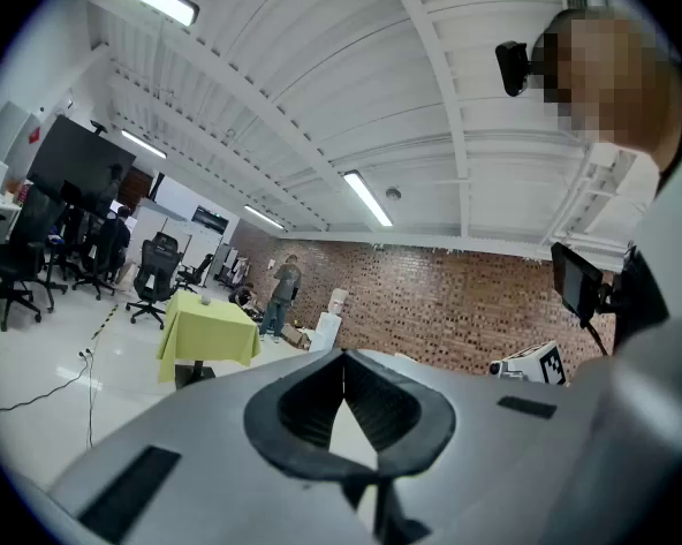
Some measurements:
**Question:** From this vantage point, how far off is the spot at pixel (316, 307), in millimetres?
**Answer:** That's 3767 mm.

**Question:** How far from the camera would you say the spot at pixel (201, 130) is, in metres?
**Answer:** 1.825 m, roughly.

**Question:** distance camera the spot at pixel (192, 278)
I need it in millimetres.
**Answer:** It's roughly 3329 mm from the lens.

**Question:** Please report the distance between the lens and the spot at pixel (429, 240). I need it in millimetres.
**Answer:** Around 2775 mm.

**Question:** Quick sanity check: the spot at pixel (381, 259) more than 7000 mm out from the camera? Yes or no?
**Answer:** No

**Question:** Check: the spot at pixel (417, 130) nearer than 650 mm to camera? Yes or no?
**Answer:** No

